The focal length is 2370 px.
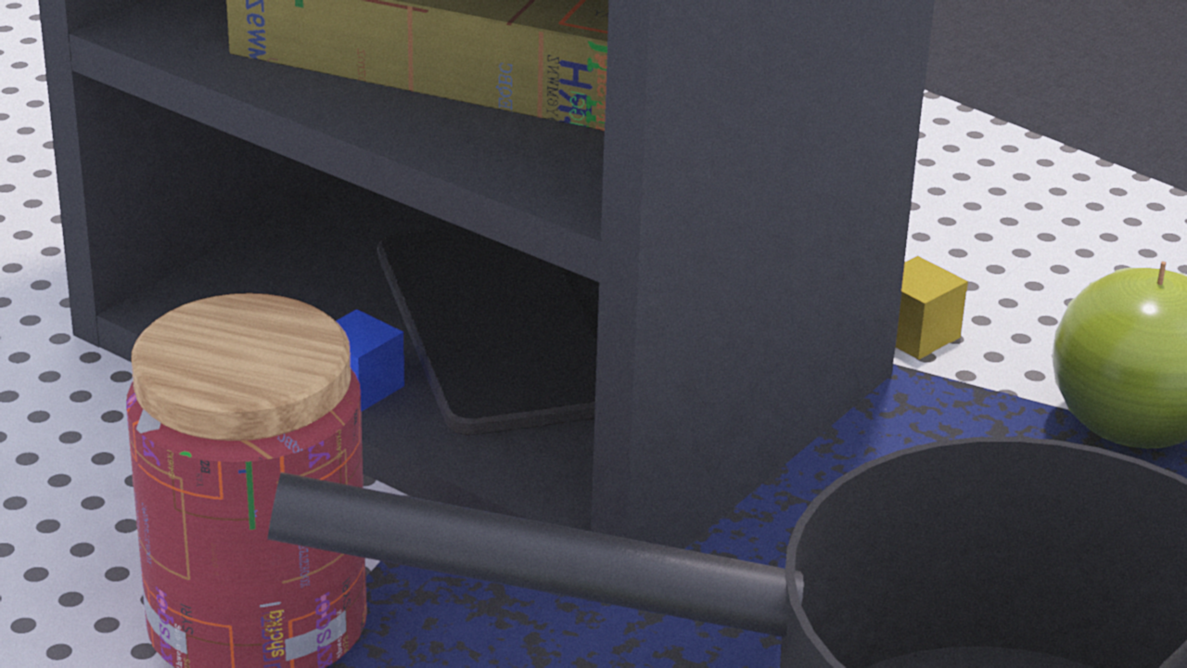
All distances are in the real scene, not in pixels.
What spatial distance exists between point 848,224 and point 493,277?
7.10 inches

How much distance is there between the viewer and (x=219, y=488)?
805 mm

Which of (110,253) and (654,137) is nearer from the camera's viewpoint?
(654,137)

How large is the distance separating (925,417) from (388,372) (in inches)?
9.10

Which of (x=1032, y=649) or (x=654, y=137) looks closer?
(x=654, y=137)

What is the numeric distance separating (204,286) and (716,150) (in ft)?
1.018

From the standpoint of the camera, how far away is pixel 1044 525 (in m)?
0.855

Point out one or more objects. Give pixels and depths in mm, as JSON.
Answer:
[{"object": "block", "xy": [929, 308], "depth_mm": 1048}]

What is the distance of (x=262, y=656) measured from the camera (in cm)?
84.4

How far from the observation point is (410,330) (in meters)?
1.028

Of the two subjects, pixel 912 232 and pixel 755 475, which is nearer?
pixel 755 475

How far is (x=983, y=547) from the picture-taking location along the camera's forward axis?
86.1 cm

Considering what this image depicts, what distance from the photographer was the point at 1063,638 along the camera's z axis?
87.6cm

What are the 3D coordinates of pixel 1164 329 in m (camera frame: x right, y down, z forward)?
(0.231, -0.002, 0.962)

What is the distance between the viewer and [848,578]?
0.841 m

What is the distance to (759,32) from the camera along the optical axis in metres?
0.843

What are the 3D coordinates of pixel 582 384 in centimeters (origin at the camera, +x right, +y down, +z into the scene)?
(-0.4, 2.1, 98.9)

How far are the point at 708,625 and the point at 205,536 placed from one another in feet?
0.650
